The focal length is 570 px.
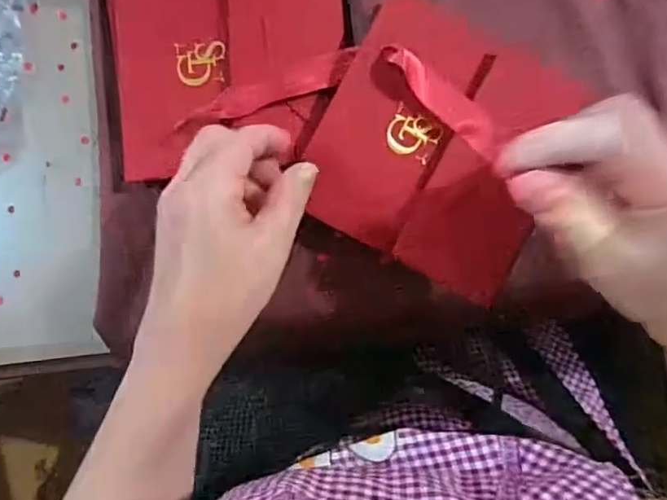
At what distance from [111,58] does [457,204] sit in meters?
0.23

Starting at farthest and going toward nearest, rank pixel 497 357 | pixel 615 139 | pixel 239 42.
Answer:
pixel 497 357 > pixel 239 42 > pixel 615 139

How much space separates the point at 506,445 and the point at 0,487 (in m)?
0.48

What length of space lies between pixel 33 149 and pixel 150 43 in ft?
0.35

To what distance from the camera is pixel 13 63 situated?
36.3cm

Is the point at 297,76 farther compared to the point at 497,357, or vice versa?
the point at 497,357

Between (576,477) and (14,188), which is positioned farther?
(14,188)

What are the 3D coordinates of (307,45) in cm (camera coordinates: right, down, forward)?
(-1.7, -12.5, 34.9)

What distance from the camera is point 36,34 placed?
36.7 centimetres

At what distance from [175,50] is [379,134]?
13.7cm

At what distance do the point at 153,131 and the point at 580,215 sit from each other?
0.24 metres

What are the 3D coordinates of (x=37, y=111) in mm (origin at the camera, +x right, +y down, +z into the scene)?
(-195, -92, 363)

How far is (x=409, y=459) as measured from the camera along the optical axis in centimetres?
32.3

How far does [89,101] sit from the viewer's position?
0.36 m

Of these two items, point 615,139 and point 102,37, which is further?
point 102,37

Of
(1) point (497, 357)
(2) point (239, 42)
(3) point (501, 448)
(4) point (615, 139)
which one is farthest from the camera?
(1) point (497, 357)

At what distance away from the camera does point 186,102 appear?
0.34 metres

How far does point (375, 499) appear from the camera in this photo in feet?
0.83

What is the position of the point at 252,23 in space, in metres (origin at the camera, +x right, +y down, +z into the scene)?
(-0.050, -0.138, 0.345)

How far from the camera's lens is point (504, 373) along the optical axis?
20.41 inches

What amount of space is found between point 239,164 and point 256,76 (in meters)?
0.09

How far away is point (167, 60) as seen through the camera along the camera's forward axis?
0.35 metres

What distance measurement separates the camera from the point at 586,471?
0.28 m
